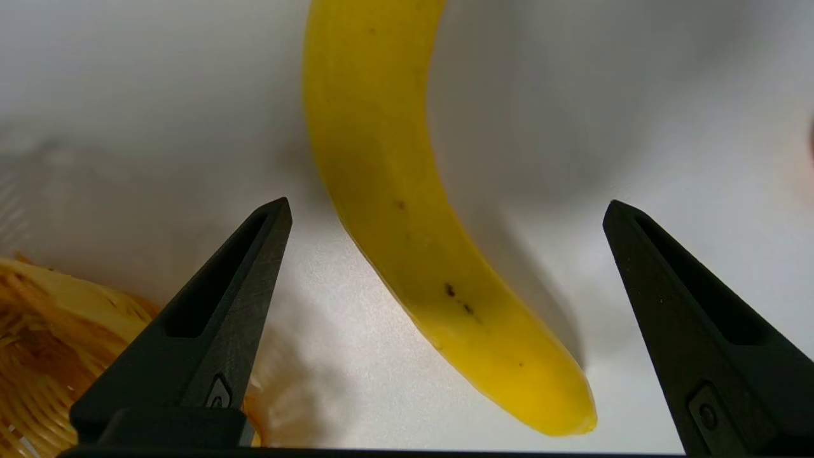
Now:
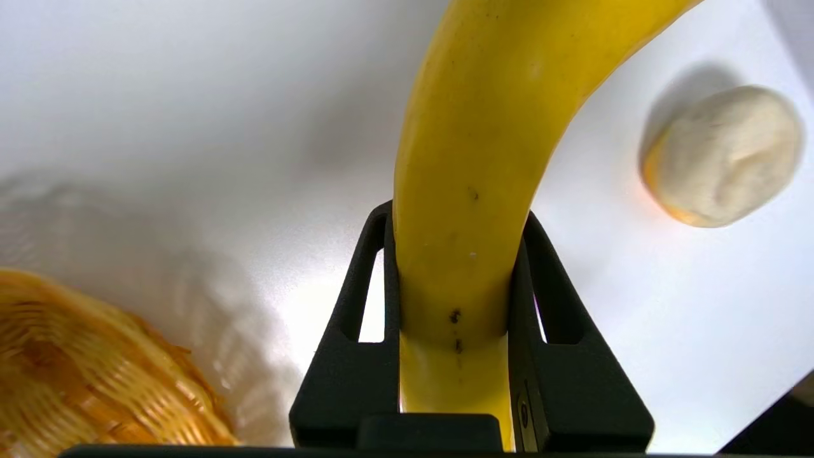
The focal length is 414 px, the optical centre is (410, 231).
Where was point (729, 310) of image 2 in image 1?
out of view
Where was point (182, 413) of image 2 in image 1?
hidden
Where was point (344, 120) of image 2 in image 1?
hidden
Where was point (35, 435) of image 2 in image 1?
[41, 430]
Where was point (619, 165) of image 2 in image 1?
[779, 132]
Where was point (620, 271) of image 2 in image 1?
[755, 272]
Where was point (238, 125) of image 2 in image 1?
[269, 64]
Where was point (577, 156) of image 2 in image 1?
[723, 118]
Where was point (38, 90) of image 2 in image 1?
[8, 8]
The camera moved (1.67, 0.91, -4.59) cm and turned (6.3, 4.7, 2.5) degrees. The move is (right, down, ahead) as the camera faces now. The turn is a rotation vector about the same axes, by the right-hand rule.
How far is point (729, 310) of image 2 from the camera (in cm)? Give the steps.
In image 1: out of view, so can't triangulate
Estimated depth: about 25.0 cm
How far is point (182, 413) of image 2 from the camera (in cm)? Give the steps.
In image 1: hidden, so can't triangulate
Estimated depth: about 19.0 cm
